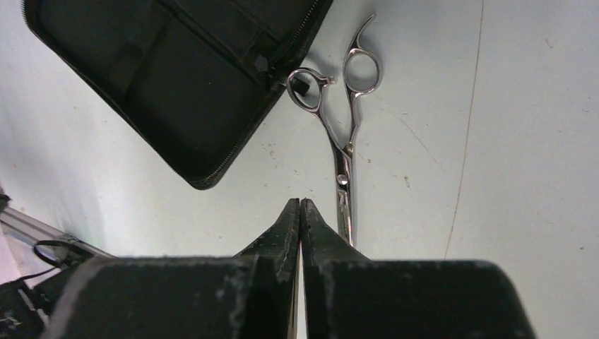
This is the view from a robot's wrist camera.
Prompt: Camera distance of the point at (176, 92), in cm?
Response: approx. 22 cm

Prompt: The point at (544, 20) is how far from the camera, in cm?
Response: approx. 13 cm

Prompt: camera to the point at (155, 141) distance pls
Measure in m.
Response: approx. 0.23 m

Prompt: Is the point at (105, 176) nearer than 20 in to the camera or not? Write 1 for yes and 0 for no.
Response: 1

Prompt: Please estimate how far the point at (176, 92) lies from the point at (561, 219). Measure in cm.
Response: approx. 25 cm

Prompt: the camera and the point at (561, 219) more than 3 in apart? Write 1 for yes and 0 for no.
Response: 1

